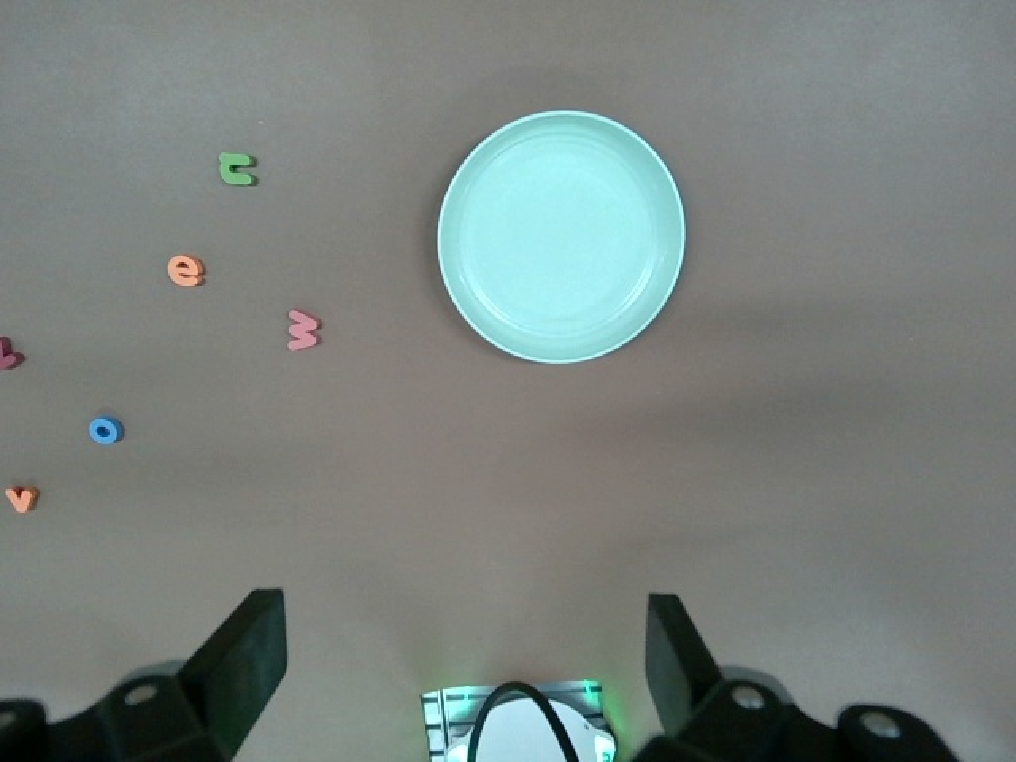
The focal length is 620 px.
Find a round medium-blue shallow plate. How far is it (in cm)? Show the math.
Location: (562, 215)
Opposite edges: (561, 111), (561, 362)
Size in pixels = 362 − 111 = 251 px
Physical size ≈ 19.8 cm
Depth = focal length × physical size ÷ size in pixels = 620 × 19.8 ÷ 251 = 48.9 cm
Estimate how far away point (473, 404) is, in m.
0.557
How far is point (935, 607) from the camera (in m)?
0.638
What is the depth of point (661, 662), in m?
0.133
